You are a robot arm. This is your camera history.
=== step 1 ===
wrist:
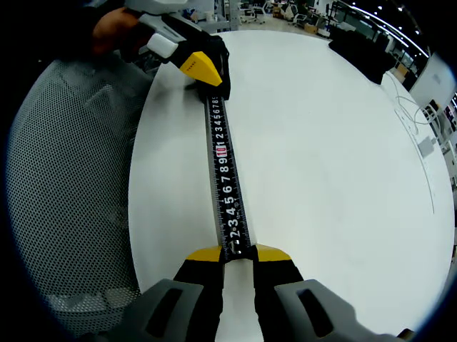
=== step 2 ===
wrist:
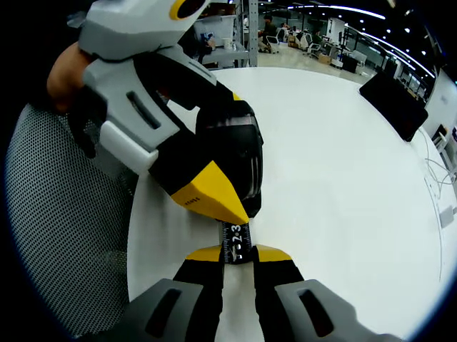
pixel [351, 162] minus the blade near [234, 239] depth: 5.4 centimetres.
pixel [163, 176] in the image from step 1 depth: 15.6 centimetres.
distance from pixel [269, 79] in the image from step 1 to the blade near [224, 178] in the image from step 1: 19.1 centimetres.
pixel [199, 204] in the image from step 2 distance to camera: 8.2 centimetres.
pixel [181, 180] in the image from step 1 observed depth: 15.3 centimetres.
